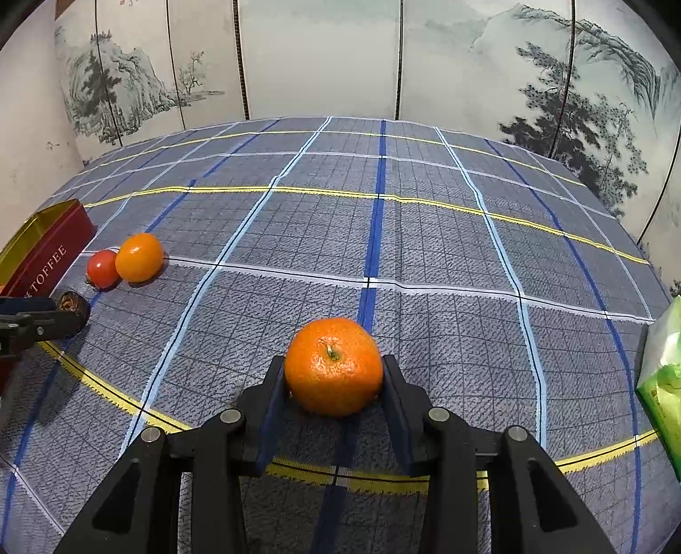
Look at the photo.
At which pixel can you see a mandarin, and how far away, in mm?
Answer:
(333, 366), 93 millimeters
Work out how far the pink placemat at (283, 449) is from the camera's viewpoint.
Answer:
I can't see the pink placemat here.
